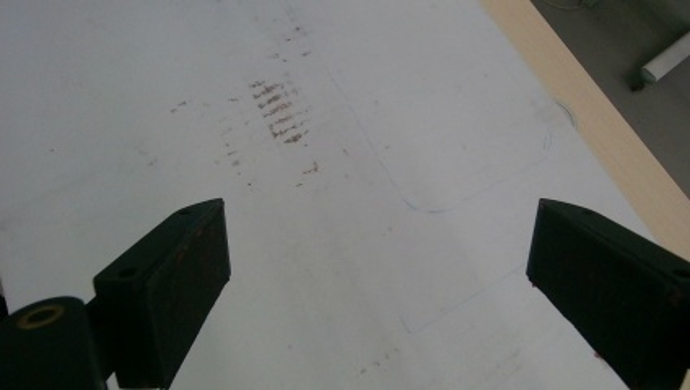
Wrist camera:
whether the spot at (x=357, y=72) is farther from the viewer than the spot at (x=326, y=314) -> Yes
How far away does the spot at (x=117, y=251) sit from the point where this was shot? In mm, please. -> 270 mm
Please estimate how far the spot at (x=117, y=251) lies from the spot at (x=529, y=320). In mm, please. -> 334 mm
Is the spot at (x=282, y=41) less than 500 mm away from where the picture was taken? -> Yes
